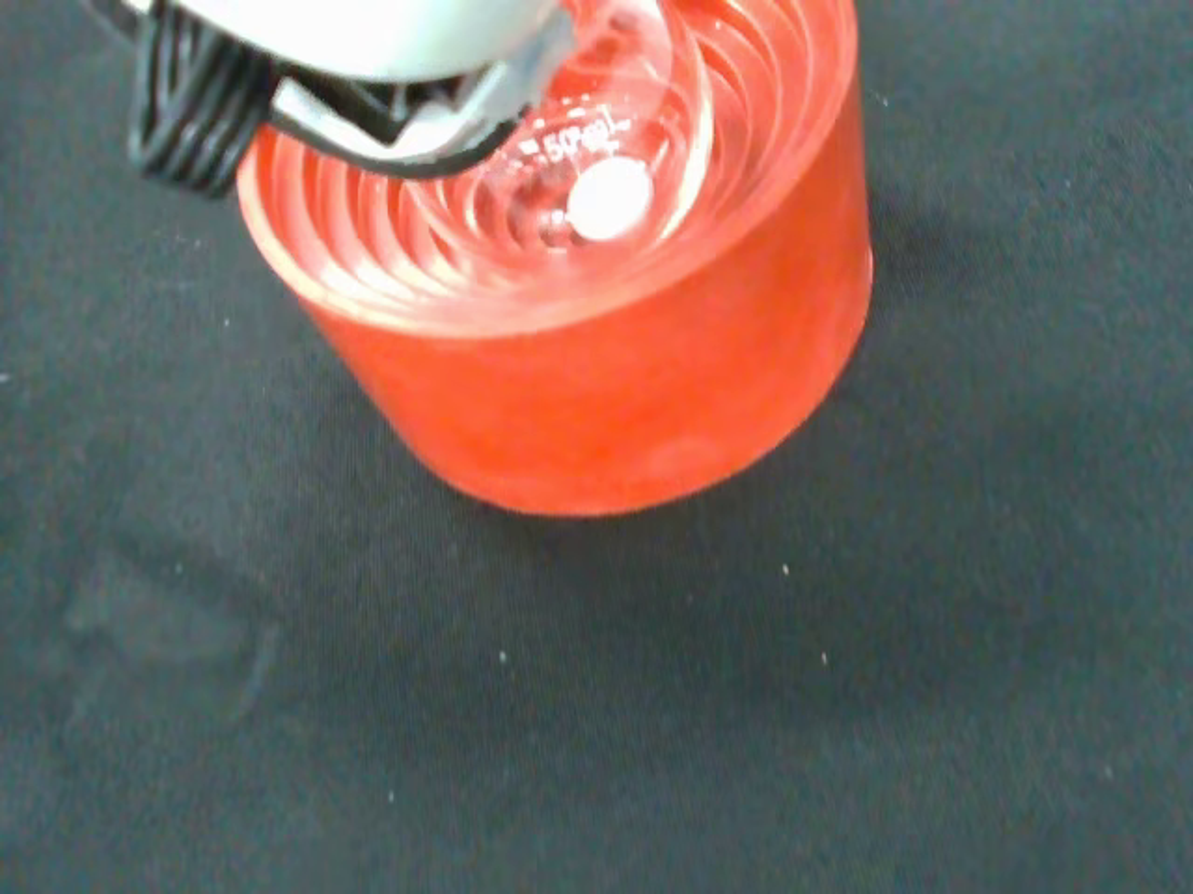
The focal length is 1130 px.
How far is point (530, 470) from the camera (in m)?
0.17
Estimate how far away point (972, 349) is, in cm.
18.5
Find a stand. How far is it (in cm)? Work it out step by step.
Position in the image: (614, 392)
Opposite edges: (279, 276), (869, 240)
Span in pixels = sqrt((869 - 279)**2 + (276 - 240)**2) = 591 px
True span ~ 9.0 cm
Distance from the camera = focal length * true span / span in pixels = 1130 * 9.0 / 591 = 17.2 cm
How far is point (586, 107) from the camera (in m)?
0.17
